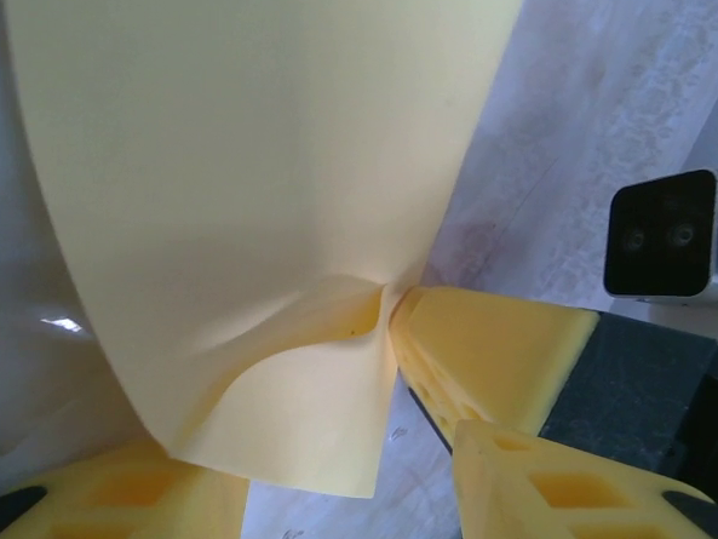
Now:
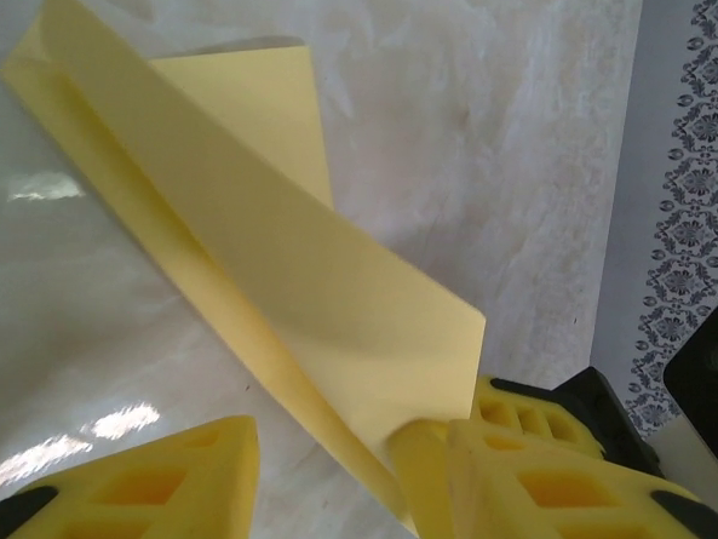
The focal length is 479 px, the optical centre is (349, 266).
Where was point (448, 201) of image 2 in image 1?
[550, 170]
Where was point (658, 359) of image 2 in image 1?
hidden
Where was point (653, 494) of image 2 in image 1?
on the gripper
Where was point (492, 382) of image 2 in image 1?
moved
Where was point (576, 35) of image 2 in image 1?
[702, 39]
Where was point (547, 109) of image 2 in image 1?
[652, 109]
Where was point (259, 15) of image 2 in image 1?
out of view
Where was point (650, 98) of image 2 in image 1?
out of view
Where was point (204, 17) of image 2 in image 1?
out of view
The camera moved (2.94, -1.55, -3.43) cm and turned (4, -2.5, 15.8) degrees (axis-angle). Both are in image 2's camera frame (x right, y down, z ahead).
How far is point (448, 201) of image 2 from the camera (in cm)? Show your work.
Same point in image 1: (550, 170)
Lens distortion: small
With the camera's turn undone = (550, 170) rotated by (-4, 2.5, -15.8) degrees = (542, 149)
Parallax in x = 542 - 448 = 94 px
Pixels from centre = 542 - 349 = 193 px
Depth = (focal length * move right - pixels from centre * move ahead) / parallax = (479 * 2.94 - 193 * (-3.43)) / 94 = (1408.26 - (-661.99)) / 94 = 2070.25 / 94 = 22.0 cm
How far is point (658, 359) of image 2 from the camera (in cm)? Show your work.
Same point in image 1: hidden, so can't triangulate
Depth ~ 60.1 cm
